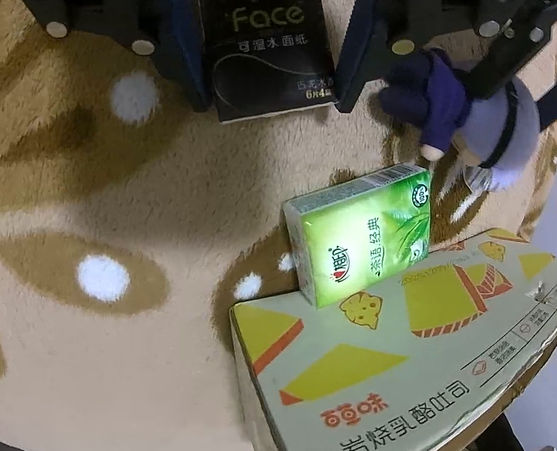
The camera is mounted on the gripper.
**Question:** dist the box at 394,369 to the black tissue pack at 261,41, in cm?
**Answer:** As the crow flies, the box at 394,369 to the black tissue pack at 261,41 is 14 centimeters.

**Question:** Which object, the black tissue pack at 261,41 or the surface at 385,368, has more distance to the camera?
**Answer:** Checking the black tissue pack at 261,41 against the surface at 385,368, the farther from the camera turns out to be the surface at 385,368.

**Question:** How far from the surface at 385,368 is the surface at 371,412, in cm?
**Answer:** The 3D distance between the surface at 371,412 and the surface at 385,368 comes to 2 centimeters.

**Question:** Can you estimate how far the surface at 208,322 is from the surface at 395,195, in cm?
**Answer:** The actual distance between the surface at 395,195 and the surface at 208,322 is close to 12 centimeters.

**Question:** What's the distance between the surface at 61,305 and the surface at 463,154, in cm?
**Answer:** The segment joining the surface at 61,305 and the surface at 463,154 has a length of 22 centimeters.

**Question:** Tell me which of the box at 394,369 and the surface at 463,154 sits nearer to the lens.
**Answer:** Between the box at 394,369 and the surface at 463,154, the lens is nearest to the box at 394,369.

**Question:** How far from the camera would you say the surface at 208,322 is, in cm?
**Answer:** In camera coordinates, the surface at 208,322 has a depth of 16 centimeters.

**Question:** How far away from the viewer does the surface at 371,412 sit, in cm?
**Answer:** Looking through the camera, the surface at 371,412 is about 9 centimeters away.

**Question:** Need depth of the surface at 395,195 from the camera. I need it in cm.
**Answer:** The surface at 395,195 sits 13 centimeters from the camera.

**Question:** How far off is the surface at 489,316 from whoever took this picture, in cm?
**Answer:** In this image, the depth of the surface at 489,316 is roughly 13 centimeters.

